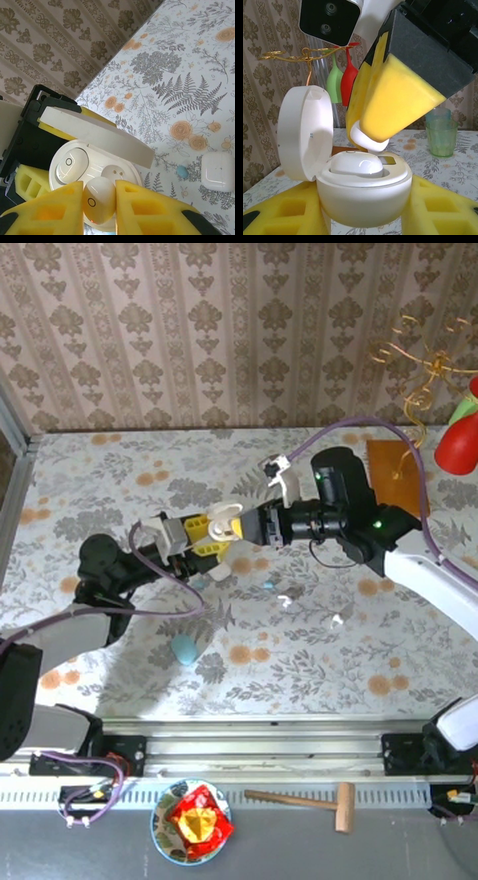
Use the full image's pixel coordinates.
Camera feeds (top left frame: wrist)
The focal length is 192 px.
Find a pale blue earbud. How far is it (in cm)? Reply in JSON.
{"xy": [181, 171], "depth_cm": 32.1}
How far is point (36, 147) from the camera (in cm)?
17.1
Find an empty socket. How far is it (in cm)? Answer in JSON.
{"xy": [114, 174], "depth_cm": 10.2}
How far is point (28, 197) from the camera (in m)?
0.130
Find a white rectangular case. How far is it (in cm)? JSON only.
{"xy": [219, 171], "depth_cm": 28.0}
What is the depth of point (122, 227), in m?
0.062
